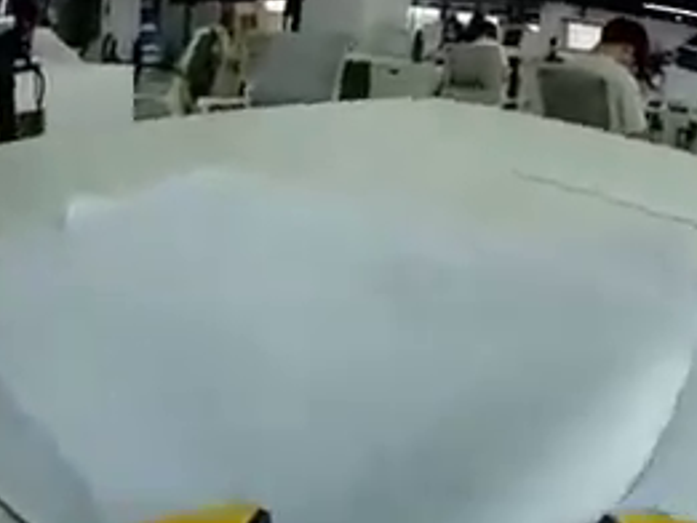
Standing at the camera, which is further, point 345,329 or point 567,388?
point 345,329

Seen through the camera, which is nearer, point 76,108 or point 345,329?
point 345,329

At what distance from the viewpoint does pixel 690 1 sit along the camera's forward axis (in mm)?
4443

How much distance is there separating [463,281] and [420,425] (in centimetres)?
11.8

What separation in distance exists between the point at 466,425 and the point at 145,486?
96mm

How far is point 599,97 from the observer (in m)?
2.067

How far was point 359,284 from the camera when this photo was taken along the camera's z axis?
262 mm

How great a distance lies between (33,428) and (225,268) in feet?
0.441

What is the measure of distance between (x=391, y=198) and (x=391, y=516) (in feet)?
0.991

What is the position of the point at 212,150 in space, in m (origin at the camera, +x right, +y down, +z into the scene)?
(-0.136, -0.108, 0.540)

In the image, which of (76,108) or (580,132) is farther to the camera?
(76,108)

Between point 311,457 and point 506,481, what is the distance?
5.4 cm

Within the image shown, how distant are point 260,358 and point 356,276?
0.085 meters

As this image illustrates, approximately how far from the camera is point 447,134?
0.733 meters

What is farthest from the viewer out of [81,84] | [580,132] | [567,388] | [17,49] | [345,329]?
[81,84]

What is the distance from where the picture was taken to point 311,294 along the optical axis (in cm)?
24.8

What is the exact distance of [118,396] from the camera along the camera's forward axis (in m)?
0.169

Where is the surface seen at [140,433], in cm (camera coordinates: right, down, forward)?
(-6.3, 5.0, 15.3)

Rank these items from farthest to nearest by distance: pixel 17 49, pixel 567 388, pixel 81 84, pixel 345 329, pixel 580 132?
pixel 81 84 > pixel 580 132 > pixel 17 49 > pixel 345 329 > pixel 567 388

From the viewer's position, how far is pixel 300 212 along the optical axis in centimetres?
35.9

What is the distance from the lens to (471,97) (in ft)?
12.095

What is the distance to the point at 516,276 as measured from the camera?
28.1cm

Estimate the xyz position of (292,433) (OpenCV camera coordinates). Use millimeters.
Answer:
(-17, 50, 160)
